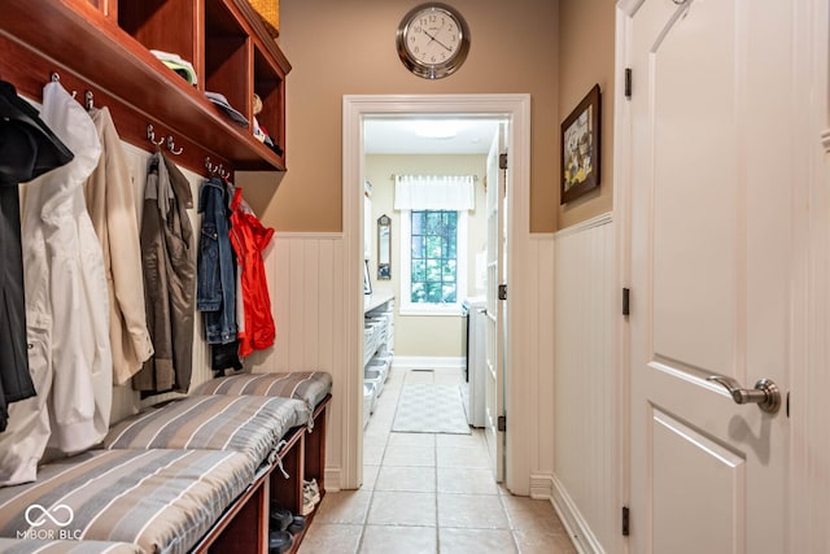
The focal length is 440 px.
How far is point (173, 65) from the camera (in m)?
1.411
